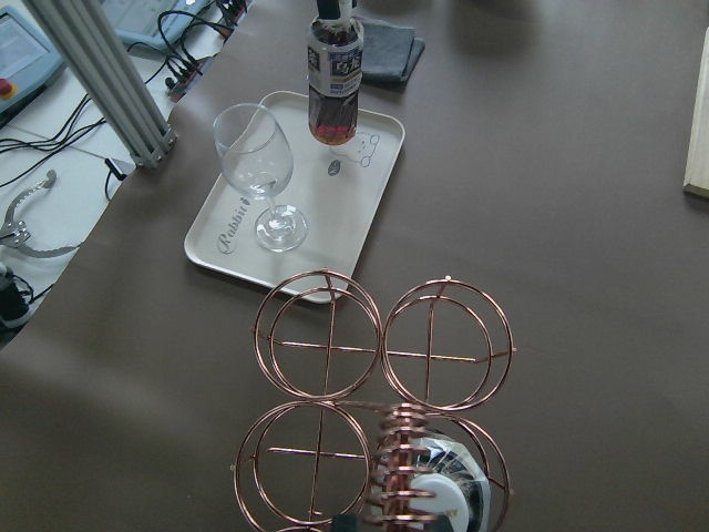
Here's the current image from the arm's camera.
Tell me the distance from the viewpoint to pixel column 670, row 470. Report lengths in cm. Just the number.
52.9
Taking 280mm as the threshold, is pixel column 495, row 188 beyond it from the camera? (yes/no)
Yes.
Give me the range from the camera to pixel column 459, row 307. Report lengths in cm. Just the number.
61.8
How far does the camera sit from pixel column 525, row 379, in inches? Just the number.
22.7
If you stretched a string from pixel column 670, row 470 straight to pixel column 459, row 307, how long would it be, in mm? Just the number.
273
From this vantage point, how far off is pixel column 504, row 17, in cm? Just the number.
83.1
